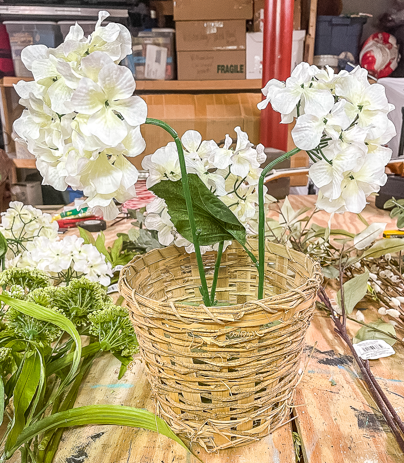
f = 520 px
Operator: The white artificial flower cluster at (x=84, y=115) width?
1: 7.2 cm
2: 14.0 cm
Robot: 2
Operator: Measure the width of the woven wicker basket at (x=224, y=340) from the image.
1: 40.5 cm
2: 22.1 cm
Robot: 2
Operator: Along whichever side is longest, how long is the basket rim at (x=236, y=306)?
1: 12.8 cm
2: 22.6 cm
Robot: 2
Operator: between the white artificial flower cluster at (x=84, y=115) and the cardboard box at (x=200, y=117) which is further from camera
1: the cardboard box
2: the white artificial flower cluster
Robot: 1
Operator: Along its longest axis, how long is the white artificial flower cluster at (x=84, y=115)?
1: 9.8 cm
2: 20.7 cm
3: 91.3 cm
4: 43.4 cm
Robot: 2
